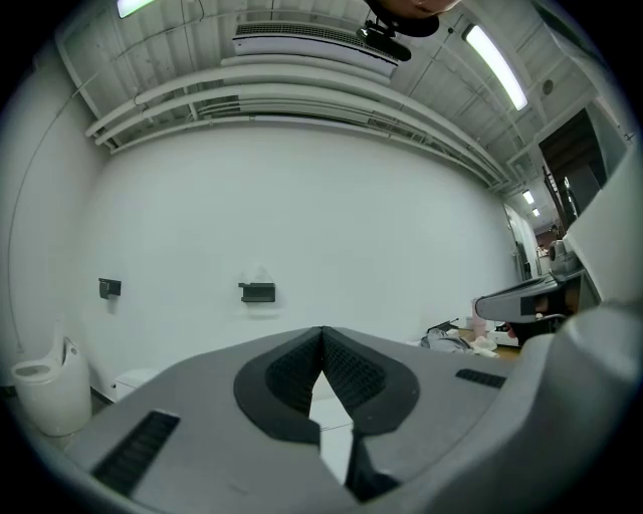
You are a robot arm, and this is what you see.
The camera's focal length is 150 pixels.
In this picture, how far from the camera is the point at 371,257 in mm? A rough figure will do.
946

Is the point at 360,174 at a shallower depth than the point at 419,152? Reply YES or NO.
YES

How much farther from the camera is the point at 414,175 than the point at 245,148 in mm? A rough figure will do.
301

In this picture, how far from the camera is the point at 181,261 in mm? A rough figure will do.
711

